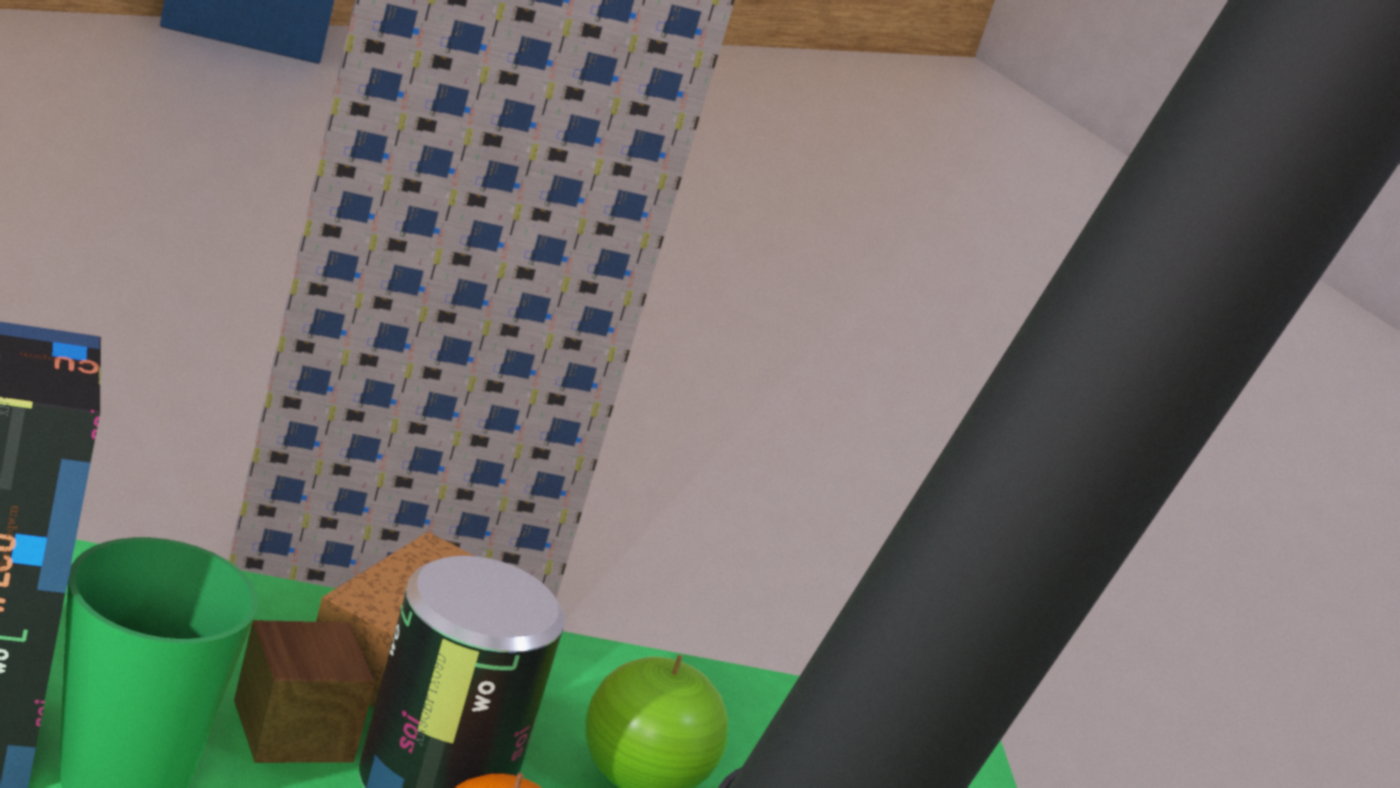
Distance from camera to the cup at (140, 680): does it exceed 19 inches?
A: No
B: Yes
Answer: B: Yes
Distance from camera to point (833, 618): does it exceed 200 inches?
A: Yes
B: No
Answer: B: No
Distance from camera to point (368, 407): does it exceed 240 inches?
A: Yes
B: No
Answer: B: No
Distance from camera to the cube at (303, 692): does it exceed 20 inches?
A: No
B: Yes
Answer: B: Yes
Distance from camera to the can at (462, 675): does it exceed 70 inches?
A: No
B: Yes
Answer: A: No
